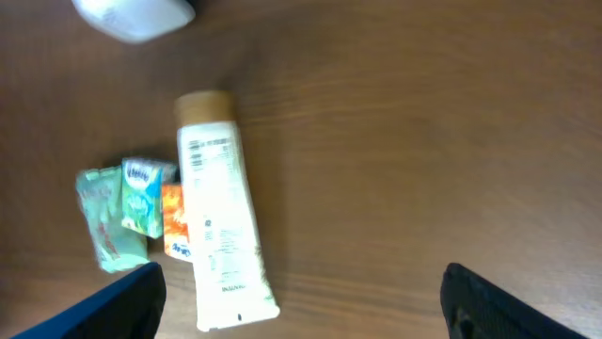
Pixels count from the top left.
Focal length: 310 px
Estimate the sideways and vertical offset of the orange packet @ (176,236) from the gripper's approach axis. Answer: Move the gripper 12 cm left and 12 cm down.
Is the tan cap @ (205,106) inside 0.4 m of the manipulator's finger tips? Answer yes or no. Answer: Yes
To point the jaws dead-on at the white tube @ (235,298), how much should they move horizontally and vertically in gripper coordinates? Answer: The sideways and vertical offset from the gripper's axis to the white tube @ (235,298) is 6 cm left and 15 cm down.
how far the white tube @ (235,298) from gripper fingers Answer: I estimate 20 cm.
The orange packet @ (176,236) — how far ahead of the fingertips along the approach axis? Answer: 17 cm or so.
